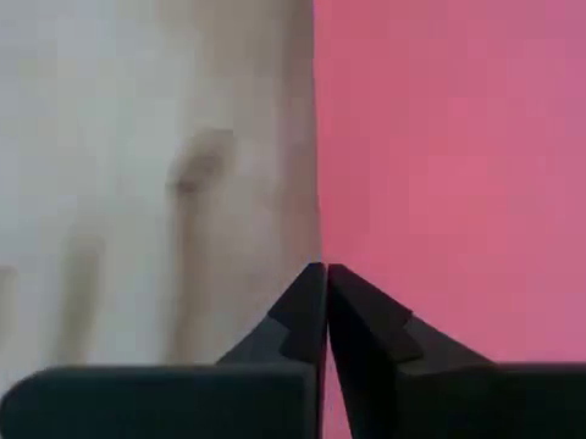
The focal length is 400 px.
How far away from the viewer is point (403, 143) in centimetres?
15.2

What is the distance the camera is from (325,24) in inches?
5.84

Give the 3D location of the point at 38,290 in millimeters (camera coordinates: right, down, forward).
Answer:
(-81, 23, 124)

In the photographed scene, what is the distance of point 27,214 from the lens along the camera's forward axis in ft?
0.41

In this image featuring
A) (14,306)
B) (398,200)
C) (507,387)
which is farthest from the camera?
(398,200)

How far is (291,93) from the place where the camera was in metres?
0.14

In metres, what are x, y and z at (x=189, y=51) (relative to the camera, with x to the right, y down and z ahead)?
(-0.036, -0.058, 0.137)

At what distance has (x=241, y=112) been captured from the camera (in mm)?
140

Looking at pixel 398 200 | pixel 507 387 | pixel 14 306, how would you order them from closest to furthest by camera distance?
pixel 507 387 → pixel 14 306 → pixel 398 200

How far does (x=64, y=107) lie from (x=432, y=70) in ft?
0.44

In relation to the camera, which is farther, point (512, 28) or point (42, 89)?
point (512, 28)

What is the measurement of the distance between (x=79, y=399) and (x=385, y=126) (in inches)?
5.40

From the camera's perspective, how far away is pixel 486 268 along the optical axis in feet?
0.51

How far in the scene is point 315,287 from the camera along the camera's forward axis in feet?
0.29

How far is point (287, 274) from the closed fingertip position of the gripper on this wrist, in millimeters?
34

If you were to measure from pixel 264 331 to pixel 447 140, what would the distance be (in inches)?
4.69

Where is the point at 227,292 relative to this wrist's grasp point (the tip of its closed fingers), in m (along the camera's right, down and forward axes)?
(-0.032, 0.007, 0.028)

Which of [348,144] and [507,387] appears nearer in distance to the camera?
[507,387]

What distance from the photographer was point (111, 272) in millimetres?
129

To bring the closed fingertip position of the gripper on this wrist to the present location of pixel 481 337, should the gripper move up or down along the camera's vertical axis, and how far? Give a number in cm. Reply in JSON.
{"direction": "down", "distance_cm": 2.8}

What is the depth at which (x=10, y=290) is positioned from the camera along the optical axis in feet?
0.40

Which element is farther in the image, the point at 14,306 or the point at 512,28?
the point at 512,28

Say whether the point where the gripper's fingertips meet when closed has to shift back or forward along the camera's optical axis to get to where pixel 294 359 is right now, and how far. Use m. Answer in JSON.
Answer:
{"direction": "back", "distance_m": 0.050}

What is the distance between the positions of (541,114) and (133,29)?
0.15 m

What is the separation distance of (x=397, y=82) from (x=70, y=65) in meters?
0.12

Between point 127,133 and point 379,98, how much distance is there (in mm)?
92

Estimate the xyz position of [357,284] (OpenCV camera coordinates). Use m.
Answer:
(0.015, 0.015, 0.090)
